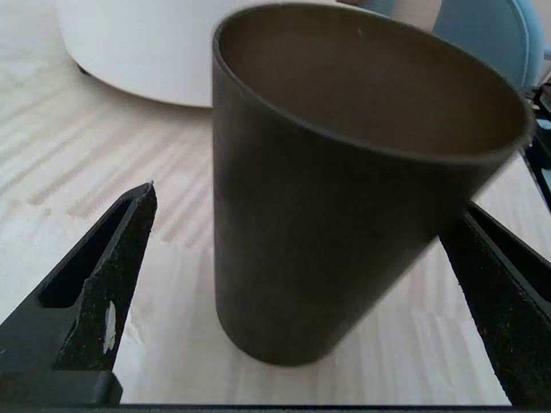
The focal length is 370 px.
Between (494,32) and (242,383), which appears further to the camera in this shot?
(494,32)

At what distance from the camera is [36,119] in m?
0.265

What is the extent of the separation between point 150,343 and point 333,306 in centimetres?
8.8

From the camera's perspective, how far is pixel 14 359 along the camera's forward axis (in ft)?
0.213

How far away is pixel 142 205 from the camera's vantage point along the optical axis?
118 millimetres

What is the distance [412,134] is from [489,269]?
0.053 m

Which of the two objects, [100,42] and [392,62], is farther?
[100,42]

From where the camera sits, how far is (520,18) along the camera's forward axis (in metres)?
0.644

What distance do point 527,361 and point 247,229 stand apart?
0.074m

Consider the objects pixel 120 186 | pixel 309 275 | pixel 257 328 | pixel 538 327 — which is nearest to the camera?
pixel 538 327

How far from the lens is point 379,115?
0.133 m

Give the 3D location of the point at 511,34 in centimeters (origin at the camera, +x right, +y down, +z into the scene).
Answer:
(41.8, -30.5, 66.8)

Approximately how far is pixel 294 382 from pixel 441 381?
0.067 meters

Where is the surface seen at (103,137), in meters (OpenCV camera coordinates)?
(-0.122, -0.049, 0.260)

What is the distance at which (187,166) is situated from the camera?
250 millimetres

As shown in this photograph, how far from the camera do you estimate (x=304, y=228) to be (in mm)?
96

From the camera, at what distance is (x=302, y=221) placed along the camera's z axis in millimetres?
94

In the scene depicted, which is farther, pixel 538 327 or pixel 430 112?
pixel 430 112

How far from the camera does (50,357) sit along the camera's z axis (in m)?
0.065

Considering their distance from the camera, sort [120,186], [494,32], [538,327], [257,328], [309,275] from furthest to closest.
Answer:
1. [494,32]
2. [120,186]
3. [257,328]
4. [309,275]
5. [538,327]

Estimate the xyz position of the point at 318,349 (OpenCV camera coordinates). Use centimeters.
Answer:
(1.8, 5.8, 15.1)

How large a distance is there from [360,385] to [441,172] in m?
0.118

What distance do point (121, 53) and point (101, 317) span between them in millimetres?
215
